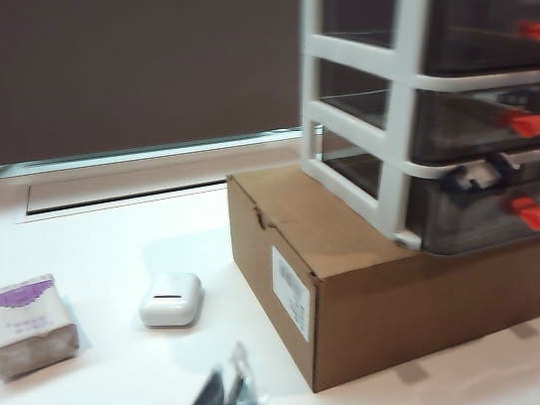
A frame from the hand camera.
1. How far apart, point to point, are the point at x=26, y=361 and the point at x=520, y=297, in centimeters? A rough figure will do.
About 36 centimeters
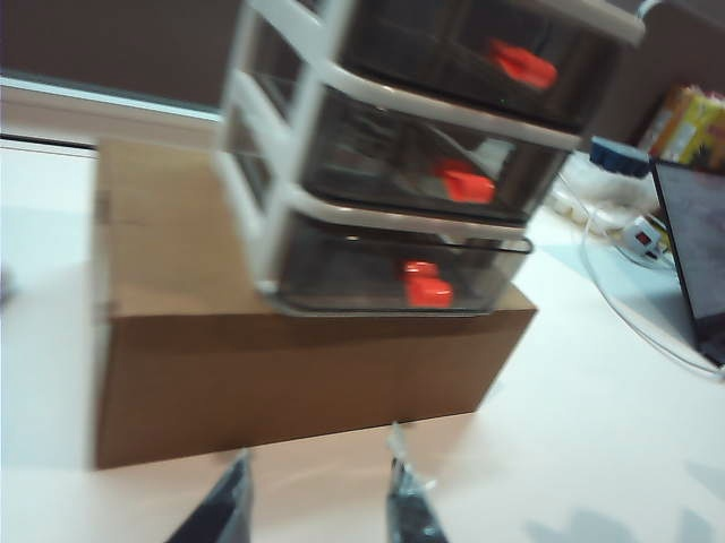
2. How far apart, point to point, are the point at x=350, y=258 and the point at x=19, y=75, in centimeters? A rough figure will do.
About 50 centimeters
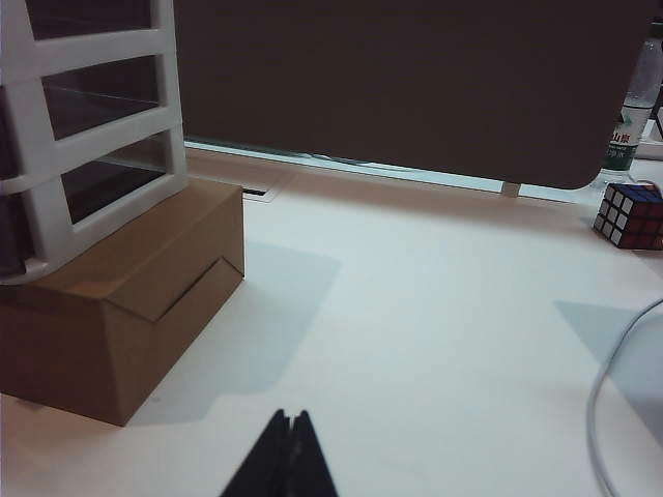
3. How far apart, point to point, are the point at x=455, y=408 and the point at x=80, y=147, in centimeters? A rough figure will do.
About 27 centimeters
